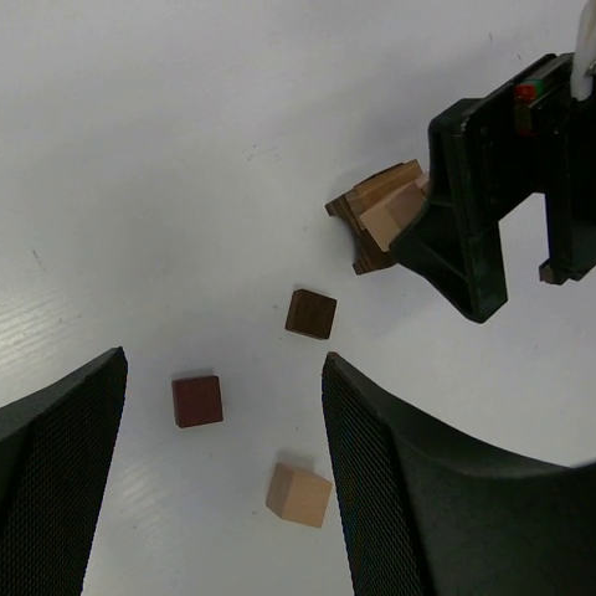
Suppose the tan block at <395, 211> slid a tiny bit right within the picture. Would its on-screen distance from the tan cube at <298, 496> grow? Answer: yes
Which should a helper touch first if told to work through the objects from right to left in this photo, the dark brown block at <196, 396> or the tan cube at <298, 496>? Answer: the tan cube
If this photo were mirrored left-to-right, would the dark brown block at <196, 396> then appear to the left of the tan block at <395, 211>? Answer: no
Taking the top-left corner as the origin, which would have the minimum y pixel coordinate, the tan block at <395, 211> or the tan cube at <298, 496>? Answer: the tan block
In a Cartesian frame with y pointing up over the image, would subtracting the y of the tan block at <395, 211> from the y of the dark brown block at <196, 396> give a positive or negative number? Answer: negative
